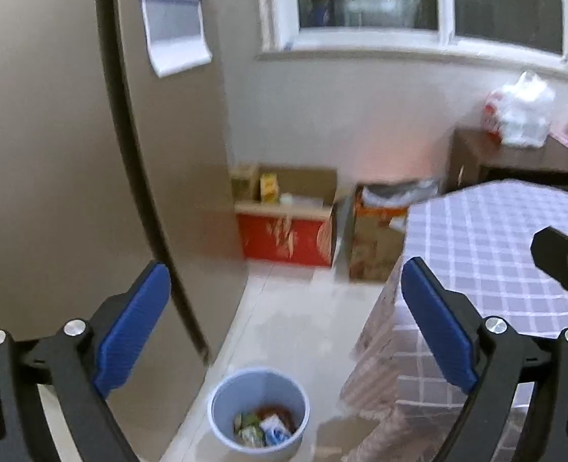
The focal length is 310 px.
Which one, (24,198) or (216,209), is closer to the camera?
(24,198)

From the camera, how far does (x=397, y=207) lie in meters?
1.18

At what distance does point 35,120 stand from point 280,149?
3.866 feet

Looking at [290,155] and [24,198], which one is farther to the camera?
[290,155]

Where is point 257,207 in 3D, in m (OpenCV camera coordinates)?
(-0.112, -0.099, 1.333)

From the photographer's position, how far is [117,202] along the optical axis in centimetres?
55.6

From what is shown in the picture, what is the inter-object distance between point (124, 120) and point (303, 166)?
989 mm

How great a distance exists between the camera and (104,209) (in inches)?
20.47

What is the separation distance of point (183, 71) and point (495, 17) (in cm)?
135.0

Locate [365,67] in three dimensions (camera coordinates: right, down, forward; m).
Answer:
(0.336, -0.659, 1.125)

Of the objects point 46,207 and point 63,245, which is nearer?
point 46,207

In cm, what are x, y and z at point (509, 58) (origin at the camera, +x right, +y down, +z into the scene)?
(99.0, -69.3, 93.5)

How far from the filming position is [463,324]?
3.18 inches

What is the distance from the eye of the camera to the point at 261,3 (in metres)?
1.04

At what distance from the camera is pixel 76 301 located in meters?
0.46

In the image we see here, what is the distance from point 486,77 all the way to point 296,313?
1.28 meters

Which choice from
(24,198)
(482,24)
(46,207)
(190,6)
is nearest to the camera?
(24,198)

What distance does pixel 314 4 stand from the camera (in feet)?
3.80

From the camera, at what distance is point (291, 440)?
60.8 centimetres

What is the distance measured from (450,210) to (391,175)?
35.07 inches

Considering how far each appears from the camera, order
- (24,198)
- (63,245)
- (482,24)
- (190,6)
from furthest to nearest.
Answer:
(482,24) → (190,6) → (63,245) → (24,198)

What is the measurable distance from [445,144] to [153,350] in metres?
1.34

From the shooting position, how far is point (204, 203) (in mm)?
933
